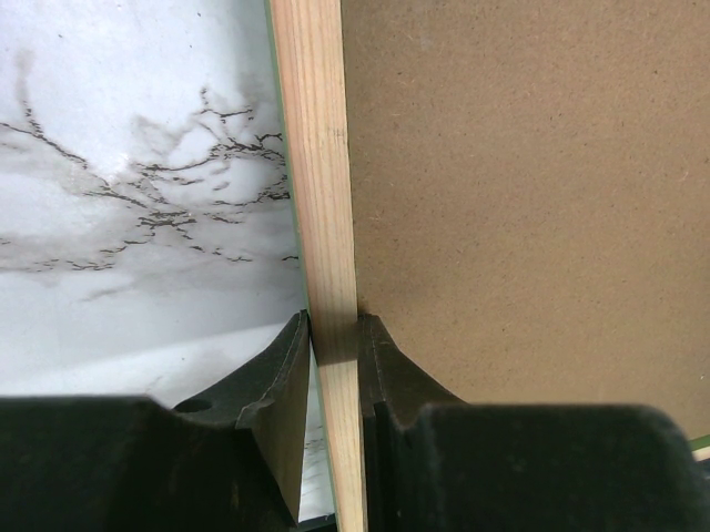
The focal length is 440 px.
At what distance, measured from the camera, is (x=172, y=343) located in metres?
0.149

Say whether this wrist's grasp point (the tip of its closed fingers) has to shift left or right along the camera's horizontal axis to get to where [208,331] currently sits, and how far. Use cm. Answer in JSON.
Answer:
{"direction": "left", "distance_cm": 4.6}

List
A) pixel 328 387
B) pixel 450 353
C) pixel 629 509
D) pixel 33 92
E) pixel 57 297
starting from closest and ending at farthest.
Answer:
pixel 629 509
pixel 33 92
pixel 57 297
pixel 328 387
pixel 450 353

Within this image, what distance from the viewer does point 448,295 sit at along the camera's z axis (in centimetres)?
16.6

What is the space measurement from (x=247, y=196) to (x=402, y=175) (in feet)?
0.158

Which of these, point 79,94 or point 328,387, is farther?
point 328,387

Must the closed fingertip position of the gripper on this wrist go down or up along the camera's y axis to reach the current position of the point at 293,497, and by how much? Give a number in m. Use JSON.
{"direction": "down", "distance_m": 0.025}

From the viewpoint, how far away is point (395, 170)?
0.136 meters

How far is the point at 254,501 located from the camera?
0.061 metres

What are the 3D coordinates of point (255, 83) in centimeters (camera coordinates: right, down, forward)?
(-2.7, -4.9, 11.4)

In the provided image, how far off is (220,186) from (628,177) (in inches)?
5.73

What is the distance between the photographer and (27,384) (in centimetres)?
14.3

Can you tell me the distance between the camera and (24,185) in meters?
0.112

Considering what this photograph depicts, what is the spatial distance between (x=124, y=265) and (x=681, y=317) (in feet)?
0.797

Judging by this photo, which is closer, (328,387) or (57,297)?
(57,297)

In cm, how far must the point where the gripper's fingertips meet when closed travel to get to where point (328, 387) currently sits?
2.6

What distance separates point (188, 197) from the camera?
125 millimetres

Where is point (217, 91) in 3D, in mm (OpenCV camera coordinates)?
(-36, -47, 112)

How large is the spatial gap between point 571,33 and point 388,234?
81 millimetres

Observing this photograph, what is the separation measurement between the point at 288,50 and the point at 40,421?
9.7 centimetres

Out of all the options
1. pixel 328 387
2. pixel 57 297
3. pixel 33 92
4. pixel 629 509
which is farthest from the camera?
pixel 328 387

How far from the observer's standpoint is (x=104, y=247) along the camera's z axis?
0.126 metres

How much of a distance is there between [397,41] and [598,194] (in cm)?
9.7

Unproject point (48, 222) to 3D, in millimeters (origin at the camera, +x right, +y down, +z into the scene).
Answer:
(-85, -14, 118)

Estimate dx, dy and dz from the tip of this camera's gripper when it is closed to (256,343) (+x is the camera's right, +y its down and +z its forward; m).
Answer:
(-0.031, 0.008, 0.010)

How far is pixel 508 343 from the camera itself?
187mm
